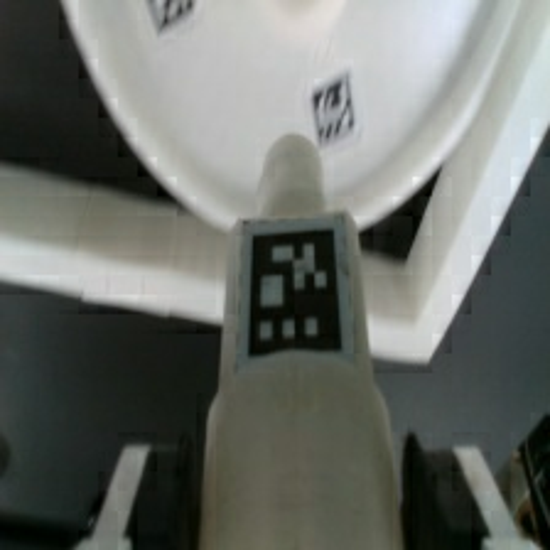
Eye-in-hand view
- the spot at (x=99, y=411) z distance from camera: 35cm
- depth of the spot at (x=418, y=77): 20cm
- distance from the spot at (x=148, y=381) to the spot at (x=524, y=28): 29cm
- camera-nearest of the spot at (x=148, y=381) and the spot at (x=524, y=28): the spot at (x=524, y=28)
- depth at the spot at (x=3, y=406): 35cm
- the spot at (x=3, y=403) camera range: 34cm
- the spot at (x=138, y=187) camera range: 24cm
